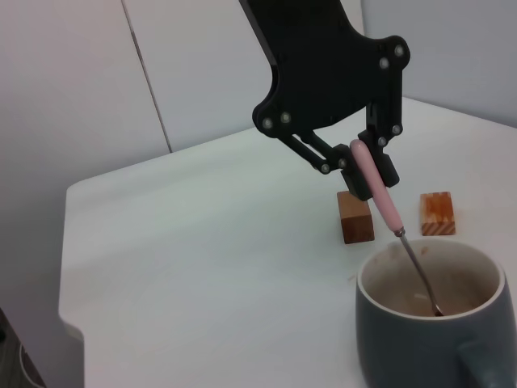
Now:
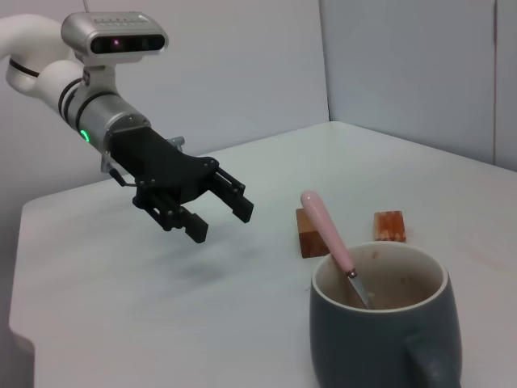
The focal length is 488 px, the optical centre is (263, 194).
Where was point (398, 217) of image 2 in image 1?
[446, 199]
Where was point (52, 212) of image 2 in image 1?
[95, 196]
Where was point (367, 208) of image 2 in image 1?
[413, 189]
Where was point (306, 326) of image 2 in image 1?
[351, 319]
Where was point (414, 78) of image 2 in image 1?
[461, 46]
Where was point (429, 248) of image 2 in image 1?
[480, 233]
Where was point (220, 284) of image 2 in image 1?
[261, 271]
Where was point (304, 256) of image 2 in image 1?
[346, 242]
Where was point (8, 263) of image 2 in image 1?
[56, 244]
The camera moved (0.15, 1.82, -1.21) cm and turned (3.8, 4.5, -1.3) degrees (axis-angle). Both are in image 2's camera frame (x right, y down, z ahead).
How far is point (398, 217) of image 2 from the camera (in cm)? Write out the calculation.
In image 1: (446, 199)
Lens distortion: small
With the camera's turn undone = (446, 199) rotated by (-3.8, -4.5, 1.3) degrees = (403, 235)
Disparity in y = 235 - 217 = 18 px
Pixels from centre = 235 - 194 = 41 px
Depth = (focal length * move down - pixels from centre * move ahead) / disparity = (488 * 1.82 - 41 * (-1.21)) / 18 = (888.16 - (-49.61)) / 18 = 937.77 / 18 = 52.1 cm
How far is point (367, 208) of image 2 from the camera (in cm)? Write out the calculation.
In image 1: (413, 189)
Lens distortion: small
With the camera's turn undone = (413, 189) rotated by (-3.8, -4.5, 1.3) degrees = (372, 224)
Disparity in y = 224 - 208 = 16 px
Pixels from centre = 224 - 194 = 30 px
Depth = (focal length * move down - pixels from centre * move ahead) / disparity = (488 * 1.82 - 30 * (-1.21)) / 16 = (888.16 - (-36.3)) / 16 = 924.46 / 16 = 57.8 cm
